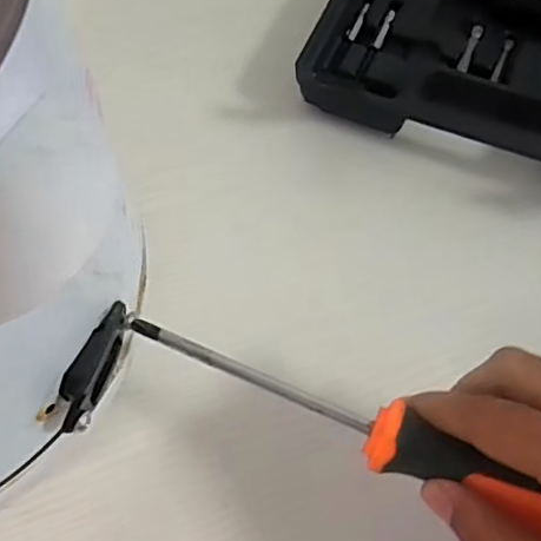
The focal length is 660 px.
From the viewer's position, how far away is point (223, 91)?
0.38 meters

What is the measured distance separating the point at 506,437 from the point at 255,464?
115mm

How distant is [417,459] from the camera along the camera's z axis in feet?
0.72

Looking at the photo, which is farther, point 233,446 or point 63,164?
point 233,446

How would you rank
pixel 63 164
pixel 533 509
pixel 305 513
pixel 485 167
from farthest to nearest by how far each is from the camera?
pixel 485 167, pixel 305 513, pixel 533 509, pixel 63 164

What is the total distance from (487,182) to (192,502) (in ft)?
0.73

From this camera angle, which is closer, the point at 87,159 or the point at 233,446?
the point at 87,159

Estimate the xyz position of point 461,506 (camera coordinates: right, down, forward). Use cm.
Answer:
(6.0, 7.4, 20.6)

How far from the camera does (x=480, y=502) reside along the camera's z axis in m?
0.21

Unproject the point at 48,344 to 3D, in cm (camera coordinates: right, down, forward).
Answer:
(-7.1, 2.4, 21.5)

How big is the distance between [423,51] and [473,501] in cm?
26.9

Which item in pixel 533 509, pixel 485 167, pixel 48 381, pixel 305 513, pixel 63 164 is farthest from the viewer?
pixel 485 167

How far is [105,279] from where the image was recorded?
23.1cm

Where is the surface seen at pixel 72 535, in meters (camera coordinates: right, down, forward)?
(-0.078, 0.105, 0.264)

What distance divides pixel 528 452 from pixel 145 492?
0.515 ft

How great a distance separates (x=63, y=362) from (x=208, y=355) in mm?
49

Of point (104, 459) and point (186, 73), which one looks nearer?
point (104, 459)

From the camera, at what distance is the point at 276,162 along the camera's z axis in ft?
1.18

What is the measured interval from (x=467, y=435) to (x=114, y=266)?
0.13 metres

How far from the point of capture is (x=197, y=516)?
0.888 feet

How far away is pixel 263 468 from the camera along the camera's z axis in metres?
0.28

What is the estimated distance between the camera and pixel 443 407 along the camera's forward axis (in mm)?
216

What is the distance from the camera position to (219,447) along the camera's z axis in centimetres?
28.1
